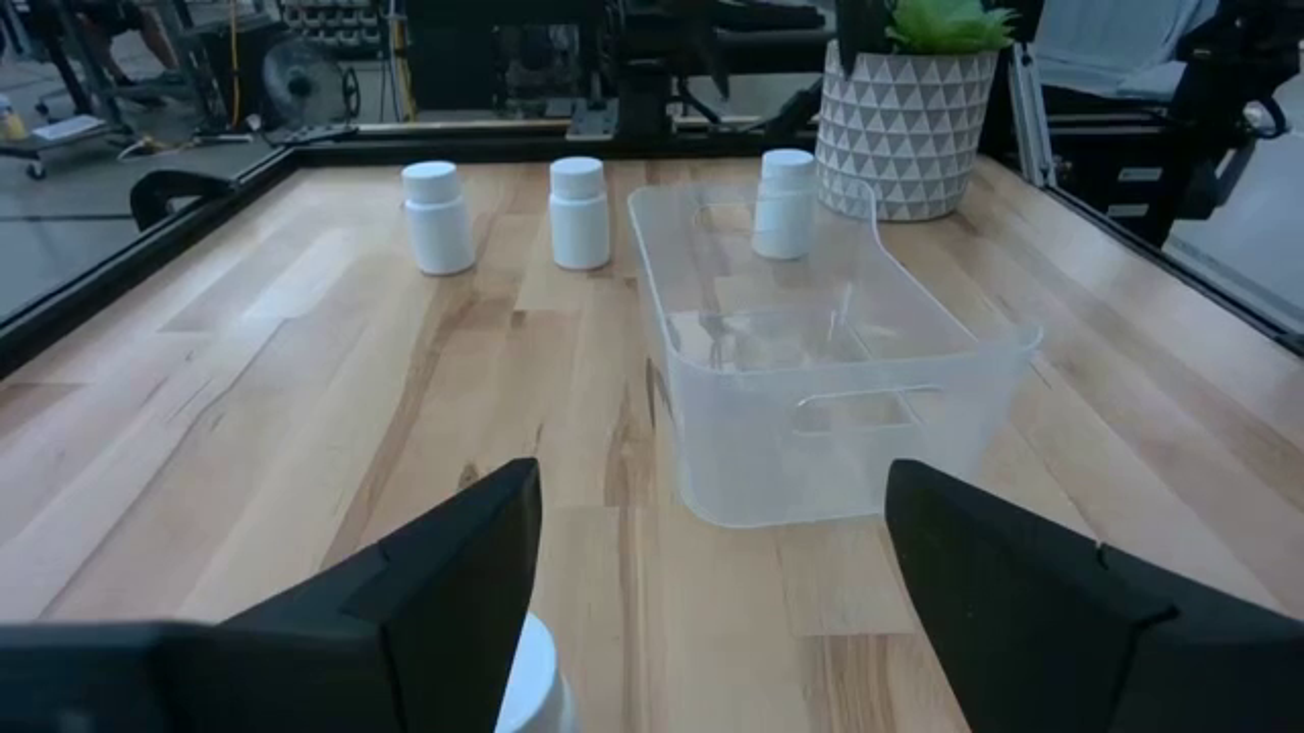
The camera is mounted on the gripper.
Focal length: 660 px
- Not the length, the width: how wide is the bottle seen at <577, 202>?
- It's about 0.042 metres across.
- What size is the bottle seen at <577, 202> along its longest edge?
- I'd guess 0.082 metres.
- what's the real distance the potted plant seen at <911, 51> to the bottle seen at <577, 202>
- Roughly 0.339 metres in a straight line.
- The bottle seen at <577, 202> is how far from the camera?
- The bottle seen at <577, 202> sits about 0.472 metres away.
